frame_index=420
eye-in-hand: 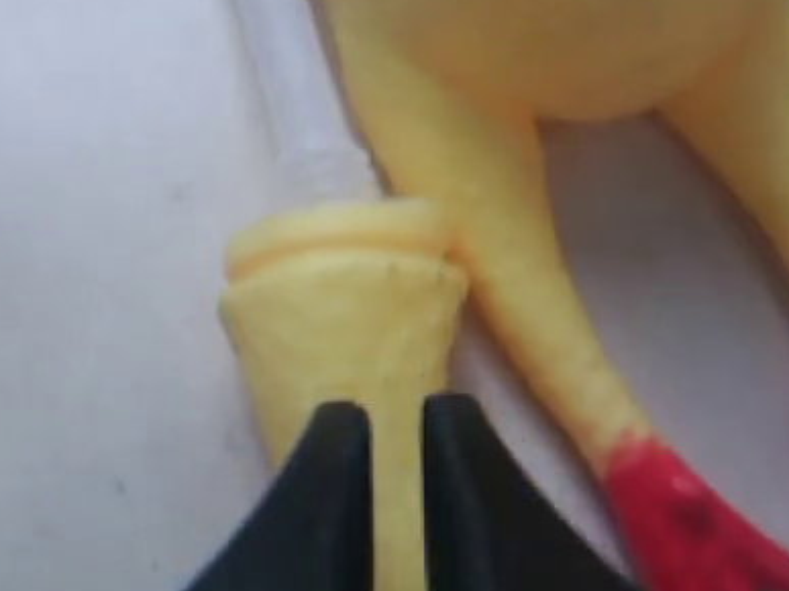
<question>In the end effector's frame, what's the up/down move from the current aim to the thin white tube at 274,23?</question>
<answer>4cm up</answer>
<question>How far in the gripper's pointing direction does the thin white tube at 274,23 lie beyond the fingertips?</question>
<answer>Approximately 10cm</answer>
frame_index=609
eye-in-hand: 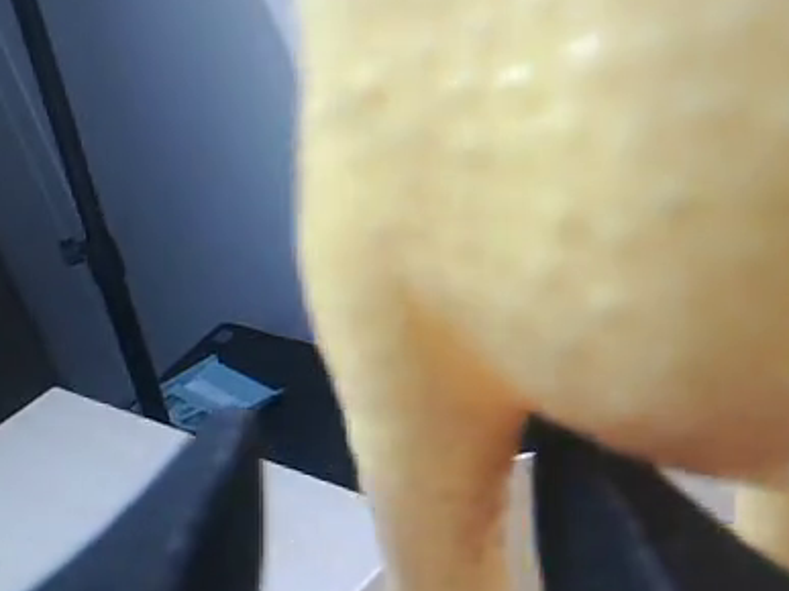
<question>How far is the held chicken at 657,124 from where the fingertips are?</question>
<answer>Approximately 6cm</answer>
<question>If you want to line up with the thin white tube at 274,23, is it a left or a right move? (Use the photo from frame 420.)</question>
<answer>Left</answer>
